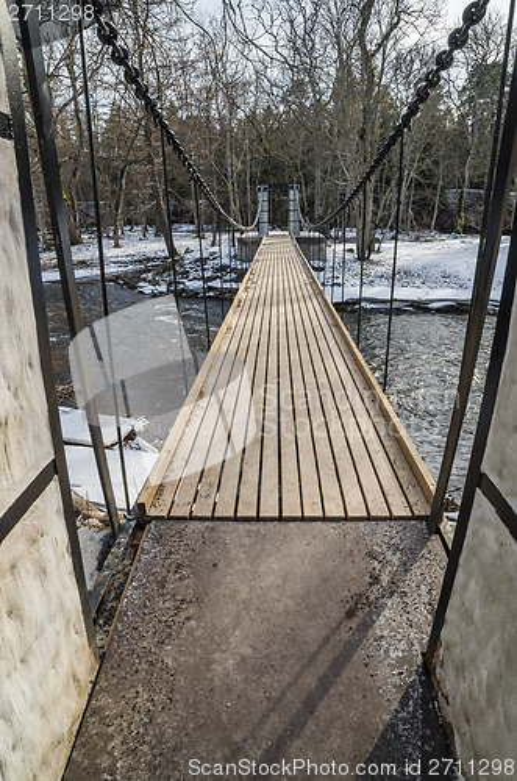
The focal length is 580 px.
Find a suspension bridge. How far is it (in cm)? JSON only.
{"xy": [286, 416], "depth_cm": 292.0}
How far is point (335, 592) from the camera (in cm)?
192.8
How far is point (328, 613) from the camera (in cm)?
187.3
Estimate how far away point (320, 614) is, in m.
1.869
